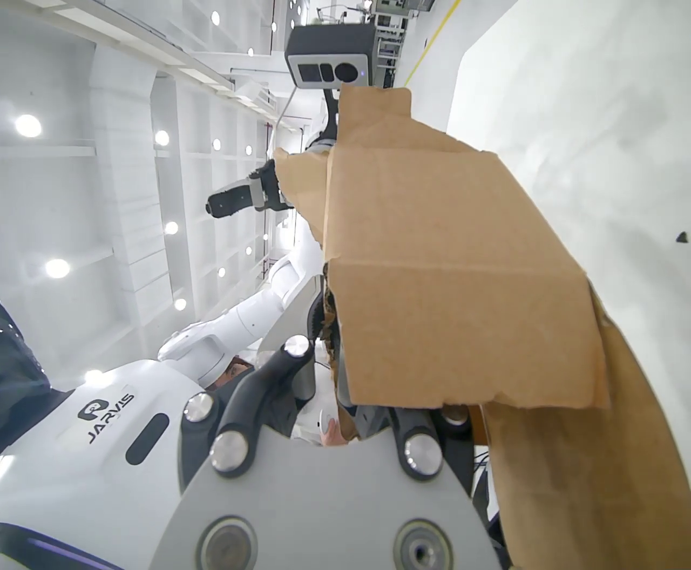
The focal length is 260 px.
the carton seen at column 453, row 280 depth: 2.6 in.
pixel column 610, row 196 z distance from camera: 7.7 in.
viewer distance to pixel column 205, row 136: 181.8 in.
lens-to-pixel column 495, row 264 distance: 2.7 in.
the carton seen at column 453, row 280 distance from pixel column 495, row 264: 0.5 in.
